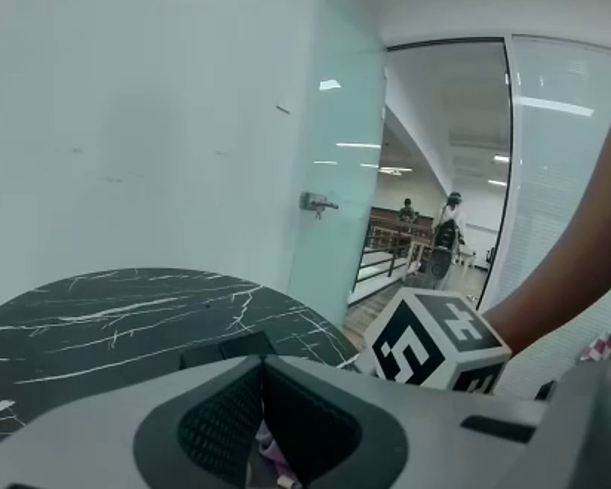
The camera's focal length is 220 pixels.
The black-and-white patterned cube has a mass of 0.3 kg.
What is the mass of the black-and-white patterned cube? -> 0.3 kg
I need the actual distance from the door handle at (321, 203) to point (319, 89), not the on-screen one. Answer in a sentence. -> The distance from the door handle at (321, 203) to point (319, 89) is 2.1 feet.
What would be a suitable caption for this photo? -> A gripper's view of a dark marbled table beside an open glass door, with people in the space beyond.
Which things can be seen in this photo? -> In view are a dark marbled round table, a black-and-white patterned cube, a glass door with a lock, part of an arm, a railing, people in the background and the gripper's jaws.
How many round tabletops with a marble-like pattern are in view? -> There is one round tabletop with a marble-like pattern.
